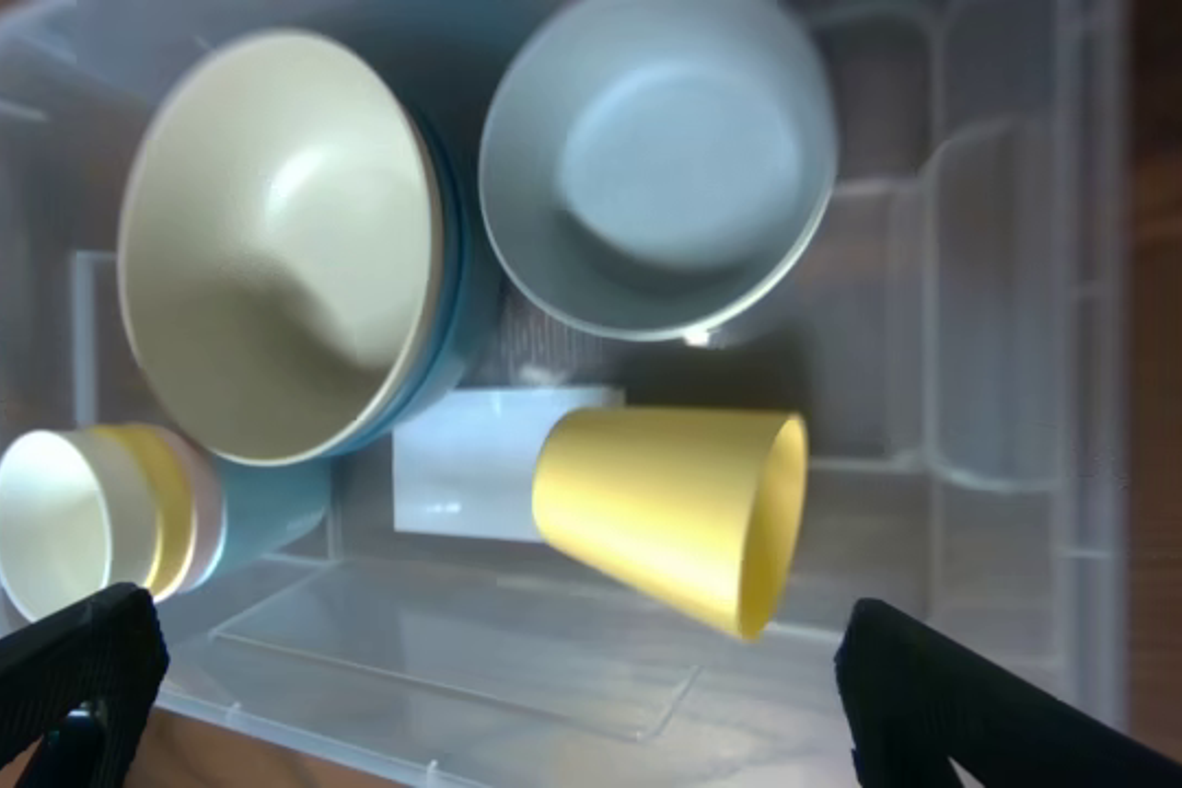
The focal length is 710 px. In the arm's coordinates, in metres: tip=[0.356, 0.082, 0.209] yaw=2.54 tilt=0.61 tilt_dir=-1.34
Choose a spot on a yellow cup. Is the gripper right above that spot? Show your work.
Yellow cup: pixel (668, 482)
Where the gripper would land: (706, 490)
Gap right in the picture ≈ -0.013 m
Gap up in the picture ≈ 0.001 m
Picture right, in the arm's axes = (cos(yaw), sin(yaw)) = (cos(2.54), sin(2.54)) = (-0.824, 0.566)
Picture up, in the arm's axes = (-sin(yaw), cos(yaw)) = (-0.566, -0.824)
Move = gap right × picture right + gap up × picture up = -0.013 × (-0.824, 0.566) + 0.001 × (-0.566, -0.824) = (0.010, -0.008) m
Target = tip + move = (0.356, 0.082) + (0.010, -0.008) = (0.366, 0.074) m
Distance to move = √(0.010² + (-0.008)²) = 0.013 m
Lined up (within 0.02 m)? 0.013 < 0.02, so yes
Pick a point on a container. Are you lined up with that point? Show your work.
Container: pixel (445, 659)
Where the gripper would land: (706, 490)
Gap right in the picture ≈ -0.146 m
Gap up in the picture ≈ -0.112 m
Picture right, in the arm's axes = (cos(yaw), sin(yaw)) = (cos(2.54), sin(2.54)) = (-0.824, 0.566)
Picture up, in the arm's axes = (-sin(yaw), cos(yaw)) = (-0.566, -0.824)
Move = gap right × picture right + gap up × picture up = -0.146 × (-0.824, 0.566) + (-0.112) × (-0.566, -0.824) = (0.184, 0.010) m
Target = tip + move = (0.356, 0.082) + (0.184, 0.010) = (0.540, 0.092) m
Distance to move = √(0.184² + 0.010²) = 0.184 m
Lined up (within 0.02 m)? 0.184 ≥ 0.02, so no
